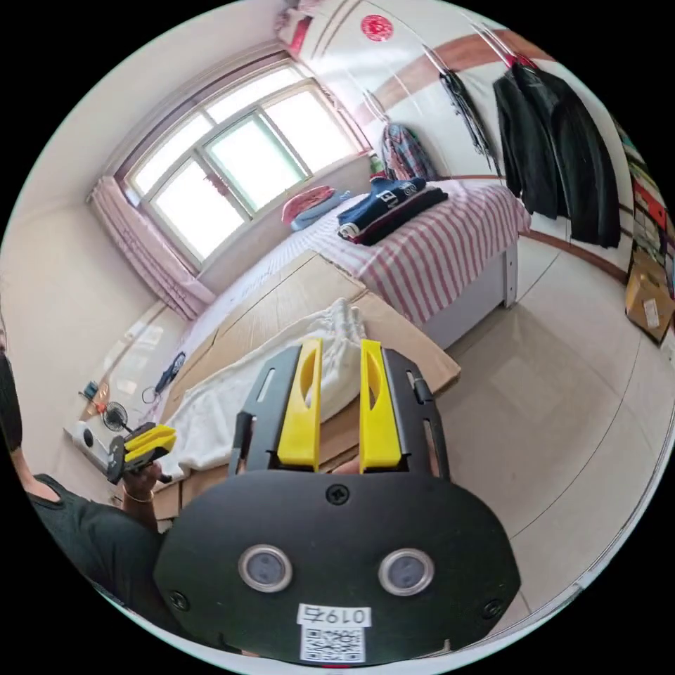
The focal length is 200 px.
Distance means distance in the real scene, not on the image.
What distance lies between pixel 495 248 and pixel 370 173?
333.5 cm

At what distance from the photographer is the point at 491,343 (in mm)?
1068

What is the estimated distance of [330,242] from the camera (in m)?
1.20

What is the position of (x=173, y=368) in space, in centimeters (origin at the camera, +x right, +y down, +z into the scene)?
(-160.1, 23.6, 151.6)

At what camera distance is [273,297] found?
39.88 inches

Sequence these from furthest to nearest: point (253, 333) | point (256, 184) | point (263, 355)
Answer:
point (256, 184) > point (253, 333) > point (263, 355)

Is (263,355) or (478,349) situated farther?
(478,349)

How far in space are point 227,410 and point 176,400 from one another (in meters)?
0.84

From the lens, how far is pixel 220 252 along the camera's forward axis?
2927 millimetres

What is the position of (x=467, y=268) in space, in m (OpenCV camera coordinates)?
(0.587, -0.343, 0.764)

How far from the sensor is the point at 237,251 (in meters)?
2.99

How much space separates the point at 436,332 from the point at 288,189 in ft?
11.43

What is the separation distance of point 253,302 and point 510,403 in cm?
163.0

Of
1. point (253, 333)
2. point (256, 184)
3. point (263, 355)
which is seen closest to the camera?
point (263, 355)

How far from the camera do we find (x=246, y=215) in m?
2.99

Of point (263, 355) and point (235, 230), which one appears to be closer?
point (263, 355)

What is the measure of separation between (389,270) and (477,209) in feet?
1.80

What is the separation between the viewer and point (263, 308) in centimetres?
99.2

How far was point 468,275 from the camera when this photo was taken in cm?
78.4

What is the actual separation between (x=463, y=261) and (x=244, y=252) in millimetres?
3391

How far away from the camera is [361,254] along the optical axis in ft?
2.62

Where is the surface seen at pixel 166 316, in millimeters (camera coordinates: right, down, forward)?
(-2988, -474, 2645)
